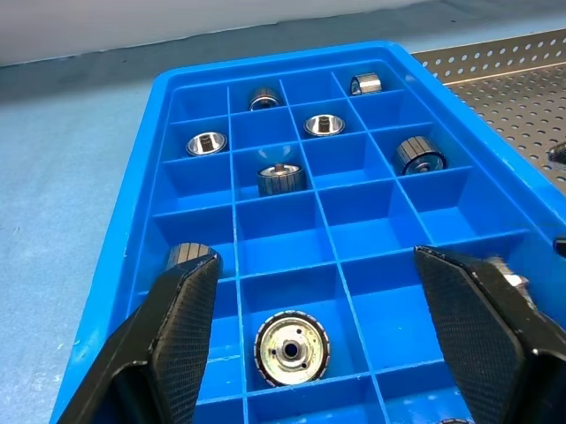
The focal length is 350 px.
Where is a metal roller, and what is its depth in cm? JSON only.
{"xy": [416, 156], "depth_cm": 23.9}
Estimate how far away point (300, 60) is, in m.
0.333
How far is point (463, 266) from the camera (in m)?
0.080
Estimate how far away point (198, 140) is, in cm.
29.3
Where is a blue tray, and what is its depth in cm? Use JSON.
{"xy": [303, 230], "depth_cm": 23.9}
